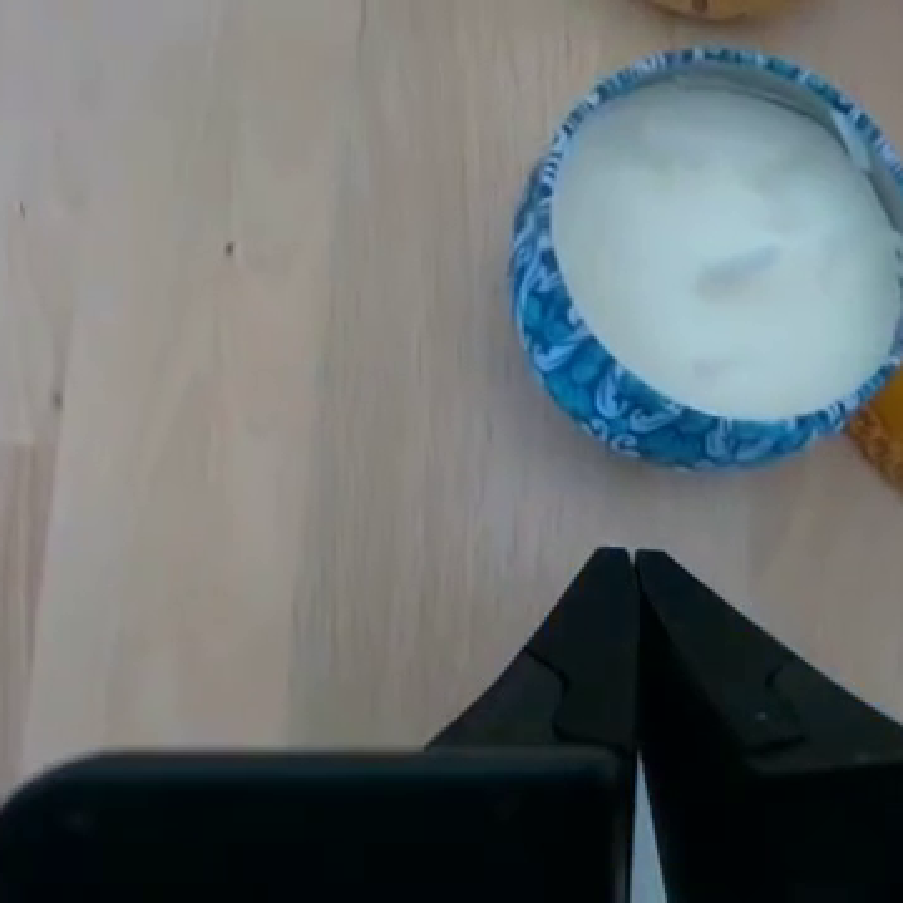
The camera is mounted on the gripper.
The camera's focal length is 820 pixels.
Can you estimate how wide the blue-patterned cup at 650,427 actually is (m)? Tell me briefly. Just about 0.057 metres.
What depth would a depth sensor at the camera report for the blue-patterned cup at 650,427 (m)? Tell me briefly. 0.113 metres or so.
